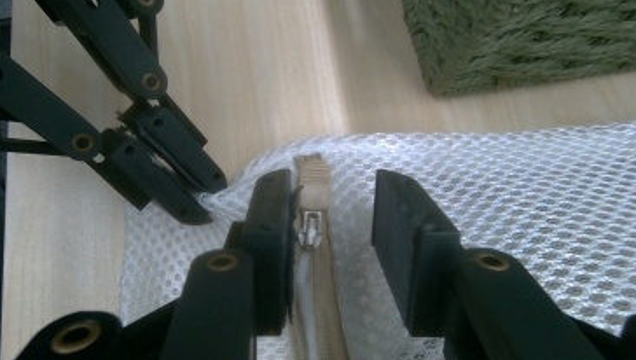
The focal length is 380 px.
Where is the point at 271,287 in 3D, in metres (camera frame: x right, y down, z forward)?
(-0.009, 0.020, 0.072)

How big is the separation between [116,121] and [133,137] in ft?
0.214

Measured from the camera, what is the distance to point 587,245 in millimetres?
112

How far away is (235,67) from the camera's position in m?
0.166

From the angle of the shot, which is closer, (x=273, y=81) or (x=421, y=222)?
(x=421, y=222)

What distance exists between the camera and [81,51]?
0.164 meters

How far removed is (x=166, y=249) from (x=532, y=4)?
145 mm

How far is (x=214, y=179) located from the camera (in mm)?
122

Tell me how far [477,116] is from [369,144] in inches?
2.42

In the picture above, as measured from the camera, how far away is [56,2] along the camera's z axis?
0.295 ft

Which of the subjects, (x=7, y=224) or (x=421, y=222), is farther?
(x=7, y=224)

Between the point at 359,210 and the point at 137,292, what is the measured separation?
85 millimetres

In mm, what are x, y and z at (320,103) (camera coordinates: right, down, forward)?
(1, -33, 163)

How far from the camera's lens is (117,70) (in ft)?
0.321

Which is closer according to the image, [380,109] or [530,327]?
[530,327]

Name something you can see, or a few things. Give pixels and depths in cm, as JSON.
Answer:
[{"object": "bag", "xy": [559, 210], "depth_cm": 13.6}]

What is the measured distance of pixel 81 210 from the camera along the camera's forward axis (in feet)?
0.487

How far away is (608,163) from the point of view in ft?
0.479
